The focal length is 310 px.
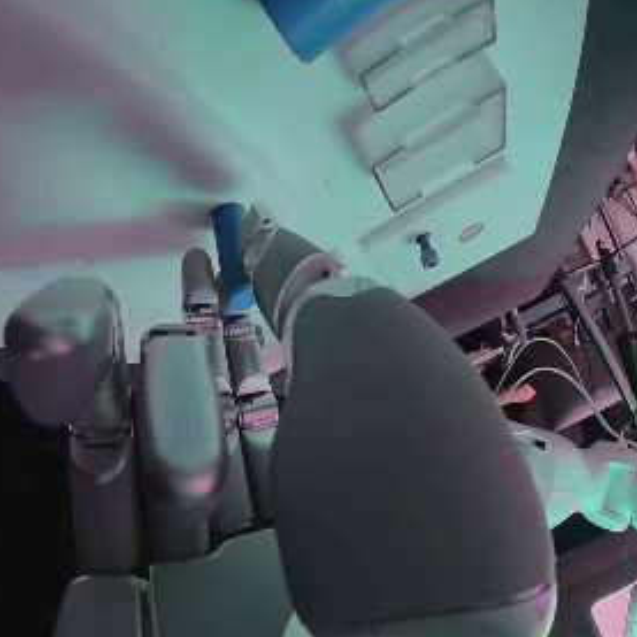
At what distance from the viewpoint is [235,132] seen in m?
0.115

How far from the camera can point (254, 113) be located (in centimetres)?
11.1

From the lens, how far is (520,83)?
4.97 inches

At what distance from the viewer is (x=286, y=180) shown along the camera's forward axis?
5.77 inches

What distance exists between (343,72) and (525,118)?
121 millimetres

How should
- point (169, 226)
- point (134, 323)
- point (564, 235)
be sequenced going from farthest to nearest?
point (564, 235)
point (134, 323)
point (169, 226)

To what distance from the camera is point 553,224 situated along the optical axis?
11.80 inches

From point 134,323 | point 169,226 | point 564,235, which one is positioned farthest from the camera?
point 564,235

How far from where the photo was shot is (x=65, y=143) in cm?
8.4

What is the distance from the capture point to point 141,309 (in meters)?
0.191

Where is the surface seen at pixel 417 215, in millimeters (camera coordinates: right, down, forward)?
(66, -56, 199)

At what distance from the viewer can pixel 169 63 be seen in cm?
8.2

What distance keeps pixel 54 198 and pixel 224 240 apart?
77 millimetres

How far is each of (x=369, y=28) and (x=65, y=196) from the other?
0.425ft

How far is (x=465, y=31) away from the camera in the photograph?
0.288ft

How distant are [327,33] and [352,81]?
0.053 m

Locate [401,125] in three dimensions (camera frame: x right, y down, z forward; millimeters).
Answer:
(34, -63, 117)

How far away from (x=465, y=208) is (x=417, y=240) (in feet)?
0.132

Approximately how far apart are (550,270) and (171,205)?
1.951 feet

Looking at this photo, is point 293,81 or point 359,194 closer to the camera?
point 293,81

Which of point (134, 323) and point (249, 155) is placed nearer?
point (249, 155)

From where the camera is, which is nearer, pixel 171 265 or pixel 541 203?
pixel 171 265

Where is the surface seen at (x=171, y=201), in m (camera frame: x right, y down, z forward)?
(-0.067, -0.044, 0.130)
